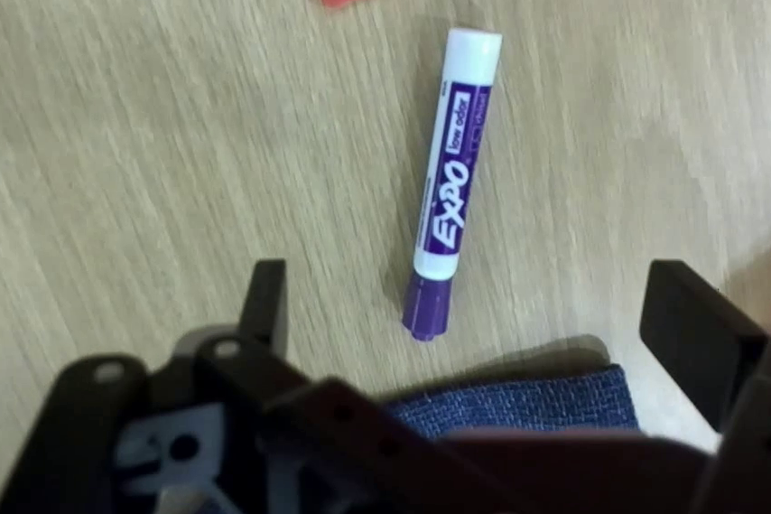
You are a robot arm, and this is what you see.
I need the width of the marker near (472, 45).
It's about 1.6 centimetres across.
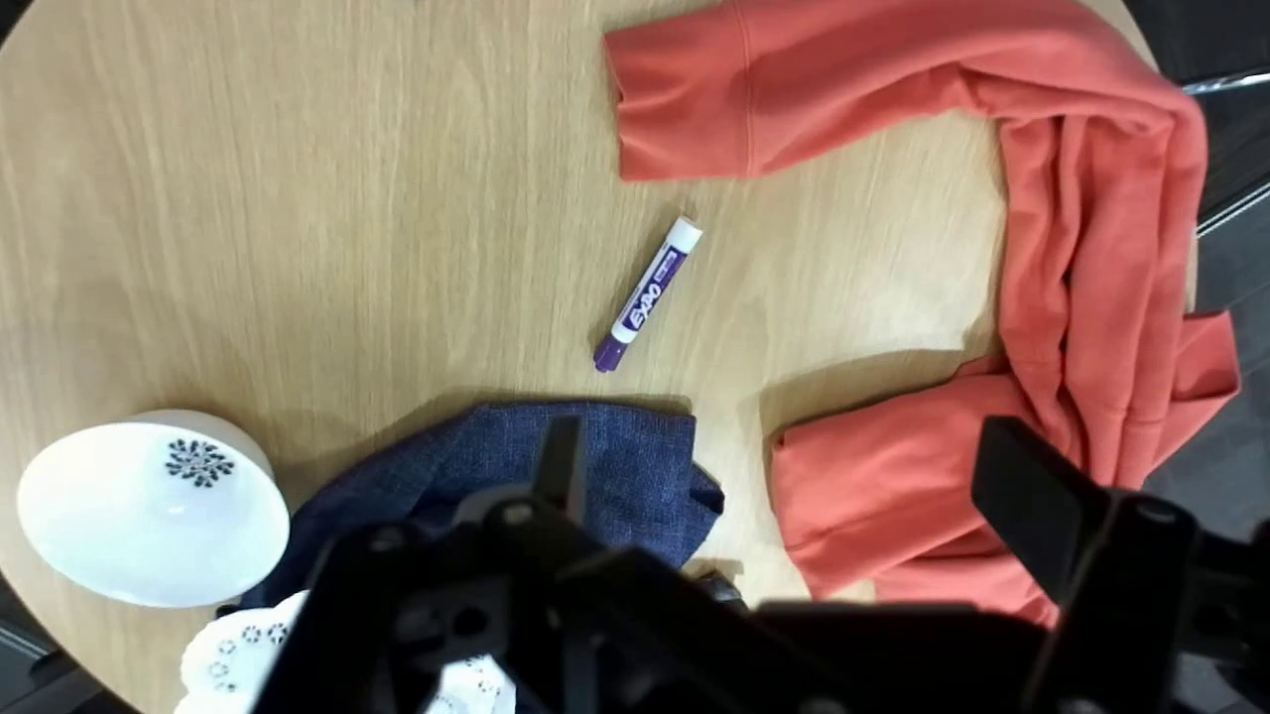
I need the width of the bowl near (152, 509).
It's about 14.9 centimetres across.
